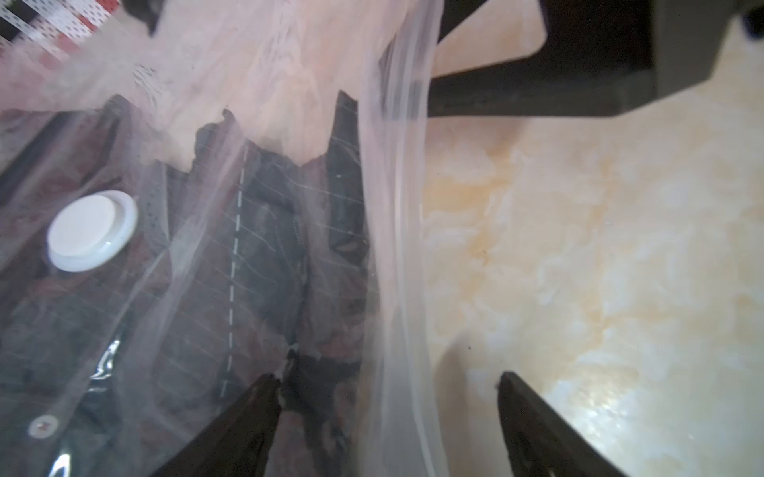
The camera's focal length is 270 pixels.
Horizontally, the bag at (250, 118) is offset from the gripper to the left.
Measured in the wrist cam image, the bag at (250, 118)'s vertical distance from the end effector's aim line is 72 mm up.
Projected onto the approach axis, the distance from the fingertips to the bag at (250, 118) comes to 150 mm.
